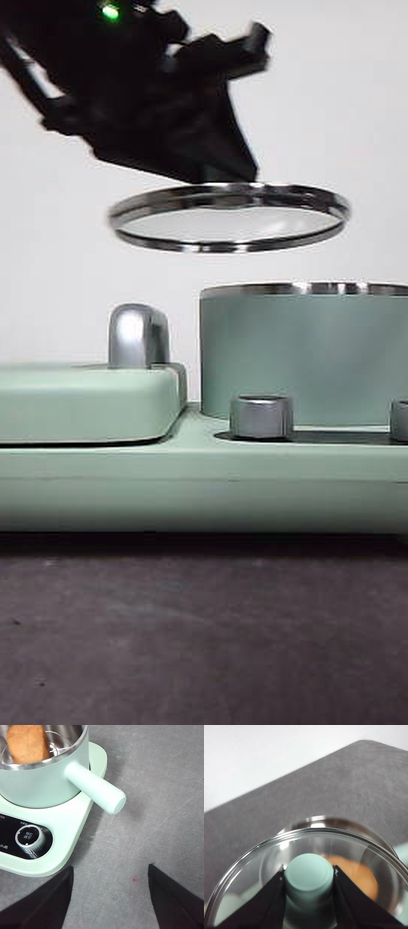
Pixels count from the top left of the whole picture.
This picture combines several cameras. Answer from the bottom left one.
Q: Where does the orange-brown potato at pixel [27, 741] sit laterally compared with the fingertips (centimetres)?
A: left by 10.4 centimetres
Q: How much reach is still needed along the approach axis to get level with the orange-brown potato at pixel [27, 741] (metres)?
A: 0.162 metres
